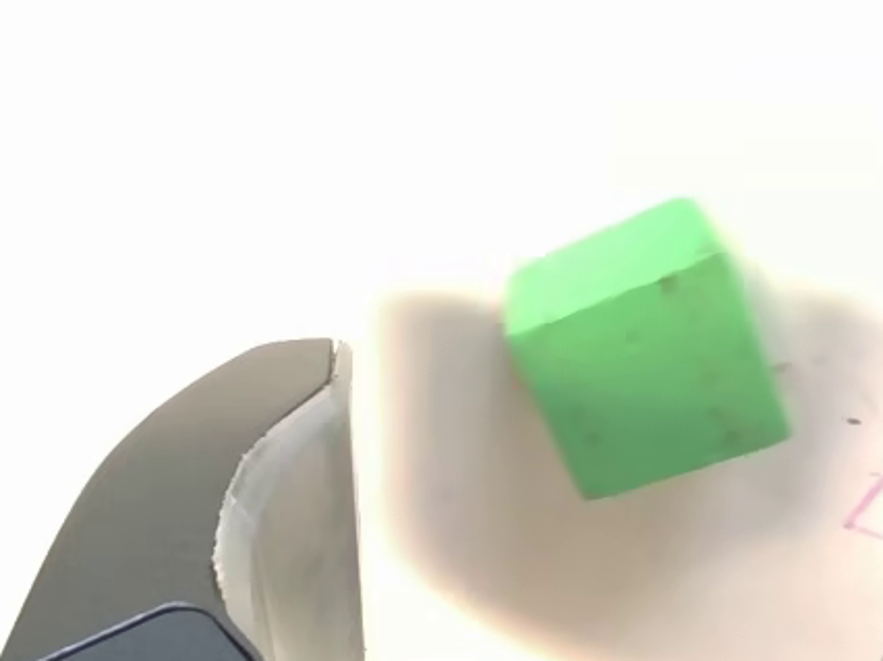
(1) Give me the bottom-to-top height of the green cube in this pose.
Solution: approximately 0.04 m
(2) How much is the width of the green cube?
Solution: approximately 0.04 m
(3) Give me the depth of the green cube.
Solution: approximately 0.15 m
